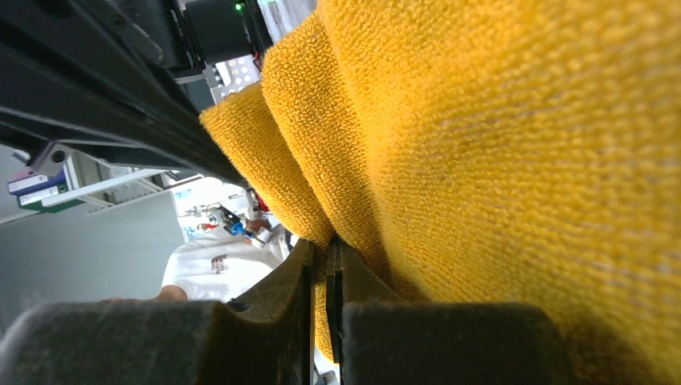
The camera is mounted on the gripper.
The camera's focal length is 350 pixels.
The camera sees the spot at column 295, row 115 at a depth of 111 millimeters.
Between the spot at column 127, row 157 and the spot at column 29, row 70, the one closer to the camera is the spot at column 29, row 70.
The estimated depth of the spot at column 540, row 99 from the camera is 55 millimeters.
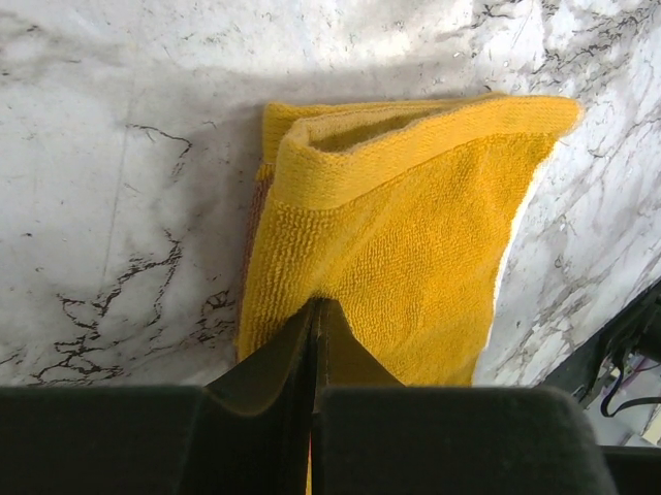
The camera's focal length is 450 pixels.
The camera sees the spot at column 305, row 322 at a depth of 118 millimeters.
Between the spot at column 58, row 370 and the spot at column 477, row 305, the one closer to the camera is the spot at column 58, row 370.
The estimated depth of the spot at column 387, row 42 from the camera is 135 millimeters.
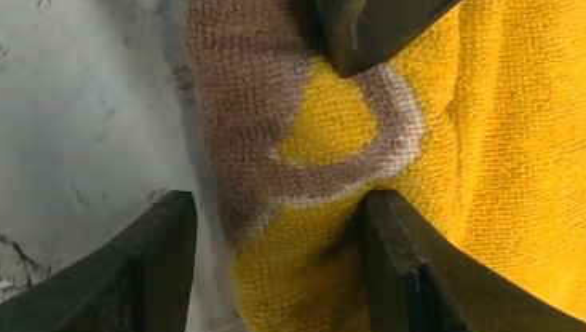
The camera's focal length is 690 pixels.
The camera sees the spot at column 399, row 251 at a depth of 105 millimeters.
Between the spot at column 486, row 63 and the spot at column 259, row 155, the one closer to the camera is the spot at column 259, row 155.
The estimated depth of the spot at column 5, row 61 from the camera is 133 millimeters.
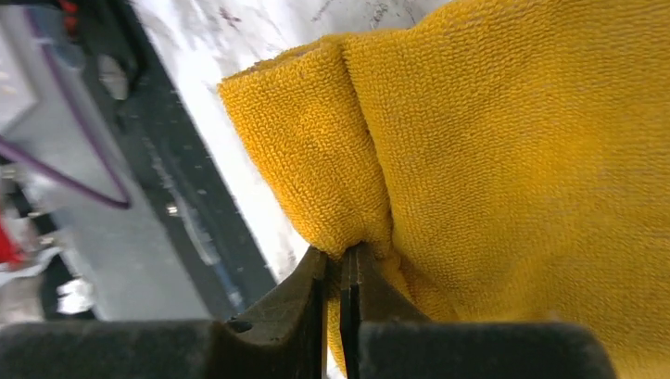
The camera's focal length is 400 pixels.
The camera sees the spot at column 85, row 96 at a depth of 354 millimeters.
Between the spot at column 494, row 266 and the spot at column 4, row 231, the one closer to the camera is the spot at column 494, row 266.
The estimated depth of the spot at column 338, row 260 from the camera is 128 millimeters.
